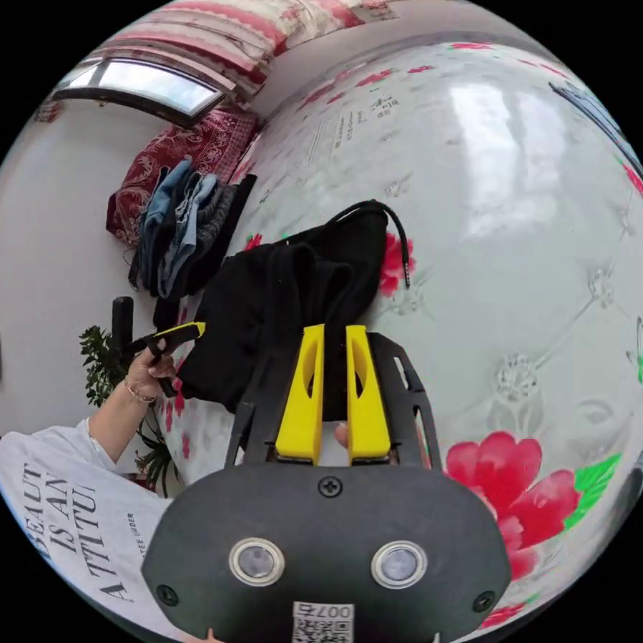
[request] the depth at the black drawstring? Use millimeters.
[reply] Seen from the camera, the black drawstring lies at a depth of 179mm.
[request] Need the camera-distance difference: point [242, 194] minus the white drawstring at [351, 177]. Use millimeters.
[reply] I can't spot any white drawstring.
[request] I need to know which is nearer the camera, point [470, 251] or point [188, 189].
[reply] Checking point [470, 251] against point [188, 189], the one with less depth is point [470, 251].
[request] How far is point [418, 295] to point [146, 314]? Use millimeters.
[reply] distance from point [418, 295] to point [146, 314] is roughly 1502mm
